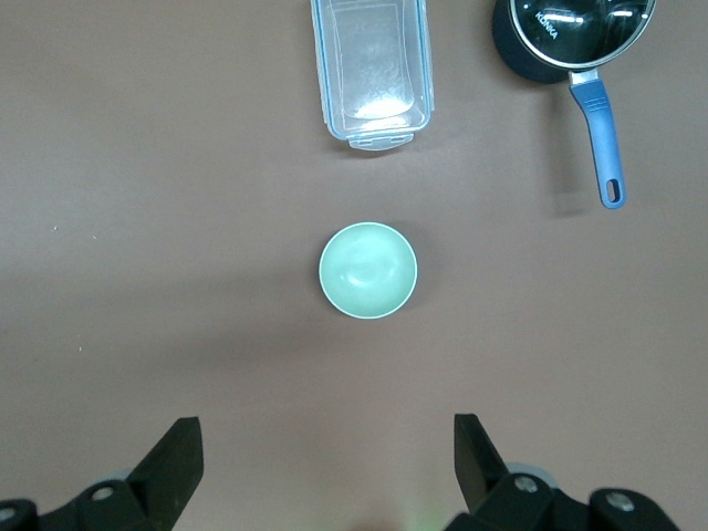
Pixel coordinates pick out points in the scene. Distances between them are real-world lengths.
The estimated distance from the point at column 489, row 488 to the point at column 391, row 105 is 20 inches.
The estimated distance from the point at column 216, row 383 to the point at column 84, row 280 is 10 inches.
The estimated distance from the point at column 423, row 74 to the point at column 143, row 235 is 18 inches.
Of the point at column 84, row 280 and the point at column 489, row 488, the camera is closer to the point at column 489, row 488.
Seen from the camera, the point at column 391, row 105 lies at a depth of 22 inches.
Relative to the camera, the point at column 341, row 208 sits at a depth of 24 inches.
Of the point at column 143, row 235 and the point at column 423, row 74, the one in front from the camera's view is the point at column 423, row 74.
